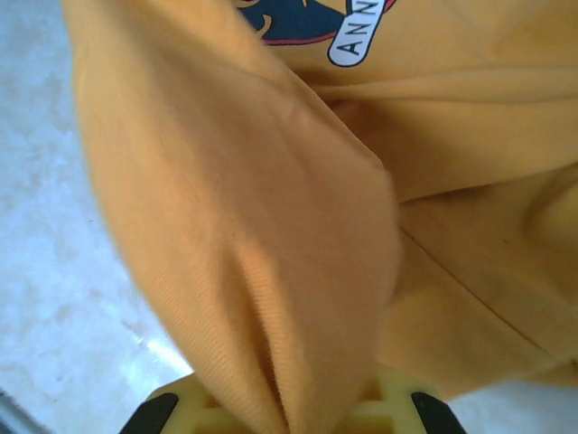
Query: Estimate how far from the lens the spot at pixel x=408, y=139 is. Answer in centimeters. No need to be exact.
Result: approximately 17 cm
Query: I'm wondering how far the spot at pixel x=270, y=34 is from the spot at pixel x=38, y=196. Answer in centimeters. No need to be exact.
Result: approximately 22 cm
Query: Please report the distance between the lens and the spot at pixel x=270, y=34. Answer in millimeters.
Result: approximately 191 mm
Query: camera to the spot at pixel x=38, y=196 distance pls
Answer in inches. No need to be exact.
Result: approximately 11 in
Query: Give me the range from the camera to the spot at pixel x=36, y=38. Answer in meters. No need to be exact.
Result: approximately 0.31 m
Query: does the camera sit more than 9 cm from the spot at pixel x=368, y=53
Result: yes
